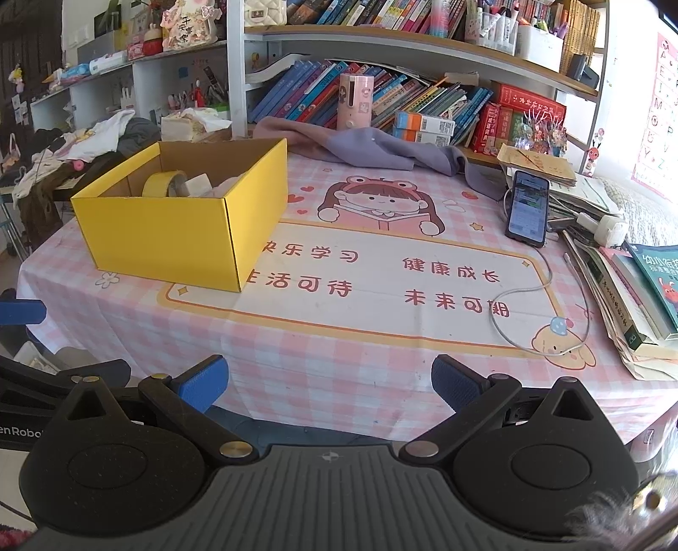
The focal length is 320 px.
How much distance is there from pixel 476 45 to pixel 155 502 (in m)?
0.828

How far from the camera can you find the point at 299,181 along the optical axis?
0.592 meters

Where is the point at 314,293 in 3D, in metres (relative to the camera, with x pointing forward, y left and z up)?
(0.357, 0.016, -0.012)

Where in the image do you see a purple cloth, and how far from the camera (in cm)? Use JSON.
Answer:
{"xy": [373, 148], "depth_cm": 64.3}

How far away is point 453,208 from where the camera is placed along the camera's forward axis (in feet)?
1.787

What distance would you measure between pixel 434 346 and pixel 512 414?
0.240 m

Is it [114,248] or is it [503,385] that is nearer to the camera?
[503,385]

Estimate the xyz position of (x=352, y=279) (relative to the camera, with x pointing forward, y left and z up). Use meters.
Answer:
(0.379, -0.029, 0.005)

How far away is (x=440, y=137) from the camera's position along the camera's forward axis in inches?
27.34

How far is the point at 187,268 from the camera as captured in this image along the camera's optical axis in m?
0.339

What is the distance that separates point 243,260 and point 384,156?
0.450 metres

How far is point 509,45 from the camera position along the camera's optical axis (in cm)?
47.6

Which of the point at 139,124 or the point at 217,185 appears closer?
the point at 217,185

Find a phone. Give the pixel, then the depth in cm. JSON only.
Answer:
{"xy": [528, 208], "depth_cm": 48.3}

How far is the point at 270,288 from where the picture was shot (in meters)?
0.361

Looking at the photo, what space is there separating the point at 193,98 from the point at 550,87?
1231 mm

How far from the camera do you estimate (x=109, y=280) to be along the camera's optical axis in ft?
1.167

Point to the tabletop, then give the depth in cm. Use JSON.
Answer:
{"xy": [339, 373], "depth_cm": 30.2}

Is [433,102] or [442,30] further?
[433,102]

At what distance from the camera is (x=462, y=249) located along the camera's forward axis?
1.451 ft
